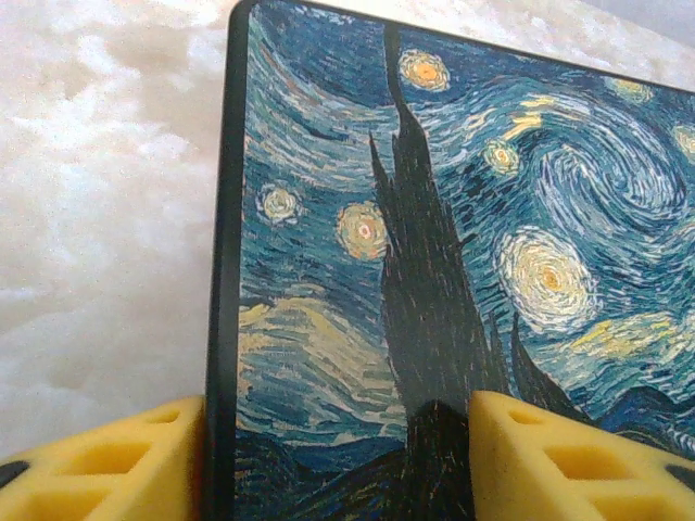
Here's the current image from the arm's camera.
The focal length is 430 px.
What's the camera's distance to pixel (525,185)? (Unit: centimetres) It's roughly 12.3 cm from the lens.
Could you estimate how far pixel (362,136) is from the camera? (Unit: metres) Maybe 0.114 m.
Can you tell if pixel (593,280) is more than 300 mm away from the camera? nope
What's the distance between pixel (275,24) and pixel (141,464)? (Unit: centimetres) roughly 11.5 cm
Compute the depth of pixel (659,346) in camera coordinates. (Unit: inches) About 4.5 in.
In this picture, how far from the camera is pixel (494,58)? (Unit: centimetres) It's roughly 14.2 cm from the lens.
